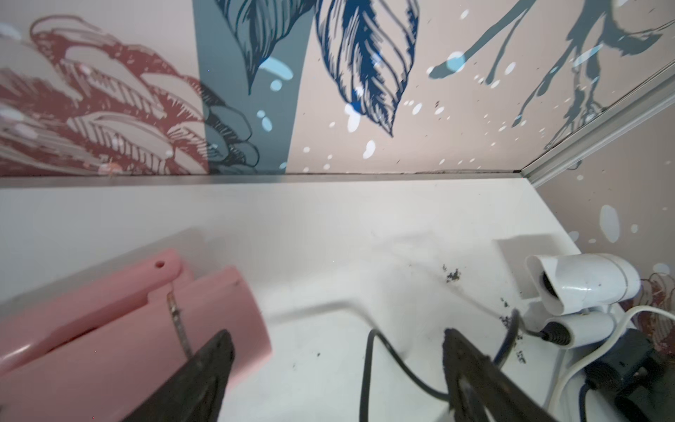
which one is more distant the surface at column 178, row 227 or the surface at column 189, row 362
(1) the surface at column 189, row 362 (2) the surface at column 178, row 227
(2) the surface at column 178, row 227
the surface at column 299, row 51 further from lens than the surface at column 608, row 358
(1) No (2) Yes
(1) No
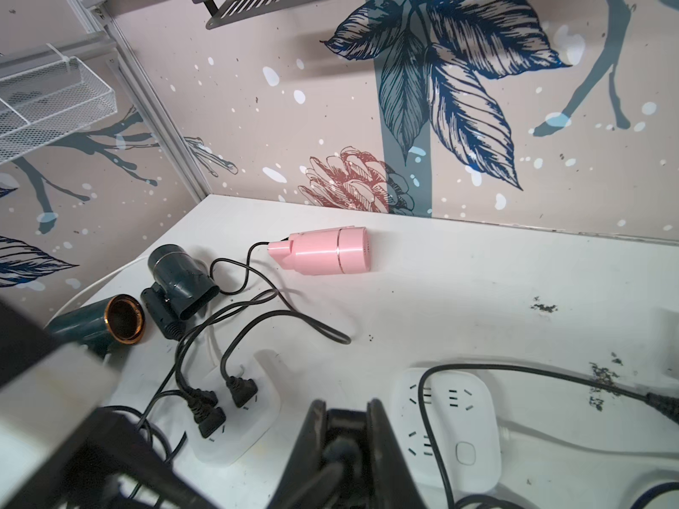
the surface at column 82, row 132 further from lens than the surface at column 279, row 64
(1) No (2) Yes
(2) Yes
